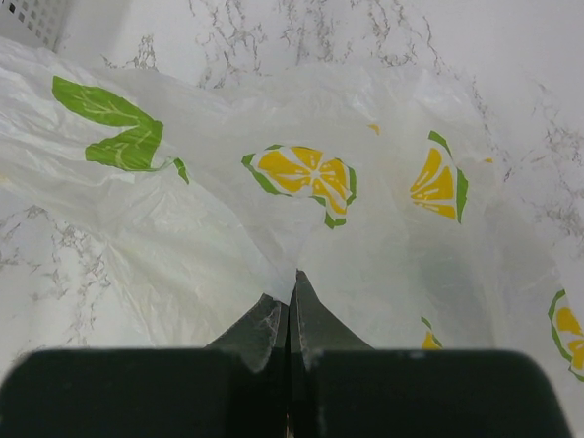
- I need the actual distance from pixel x=18, y=325 to pixel x=8, y=279, not the on-screen one.
- 0.046 m
- Say the depth of pixel x=464, y=29.
- 0.351 m
- Based on this photo, what's the distance between pixel x=550, y=249 and pixel x=1, y=356?
- 0.517 m
- I'm checking: pixel x=8, y=279 further than 0.85 m from the camera? (yes/no)
- no
